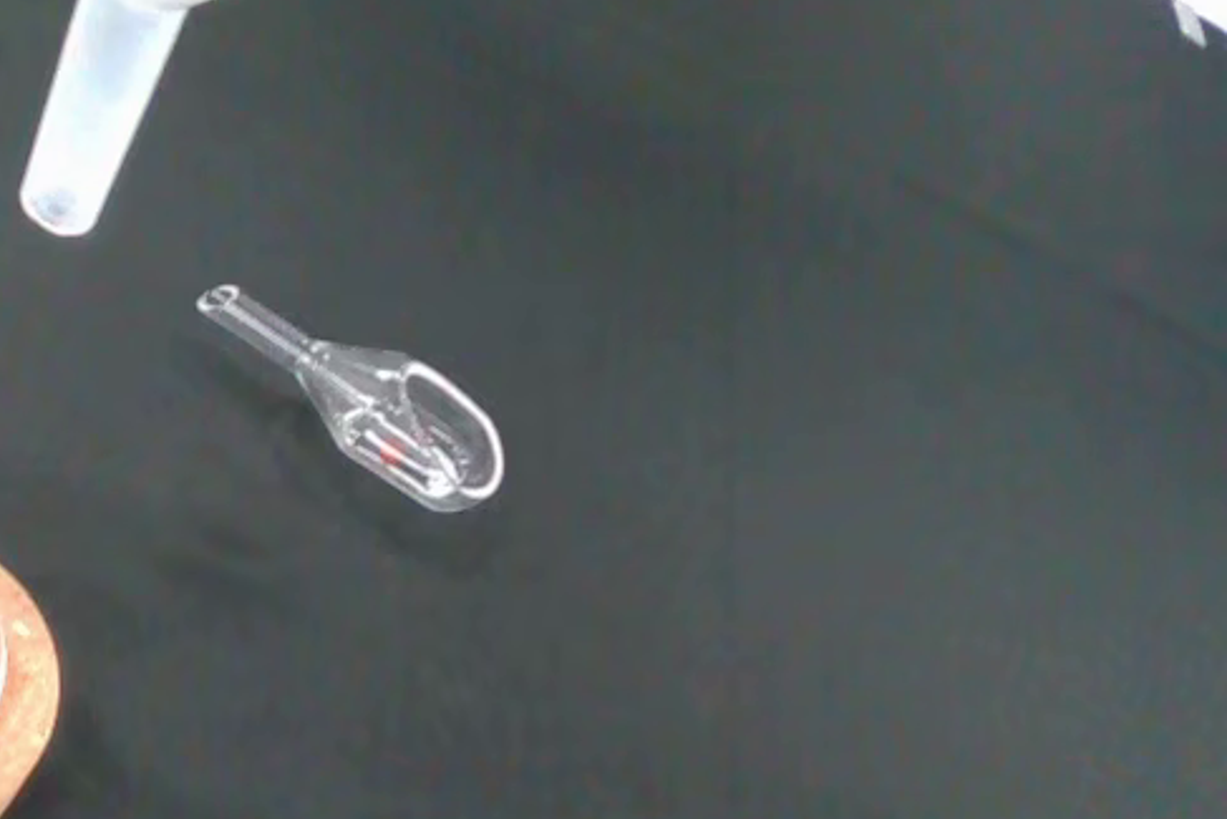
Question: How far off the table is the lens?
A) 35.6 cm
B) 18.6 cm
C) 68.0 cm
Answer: A

